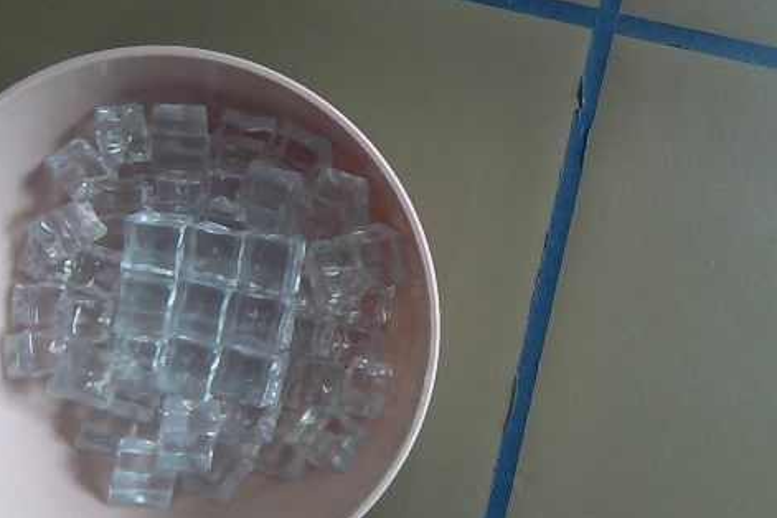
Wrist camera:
1. Suppose the right side of the image were blacked out. Would the part of the matt pink bowl near (25, 497) be hidden?
No
2. If the matt pink bowl near (25, 497) were pushed a little toward the left edge of the frame, would it get farther from the centre?
Yes
3. Which side of centre would the ice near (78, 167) appear on in a copy of this photo wrongly mirrored left-to-right twice, left or right?
Left
4. To reach the ice from the image centre, should the gripper move towards or away from the image's right edge?
Away from
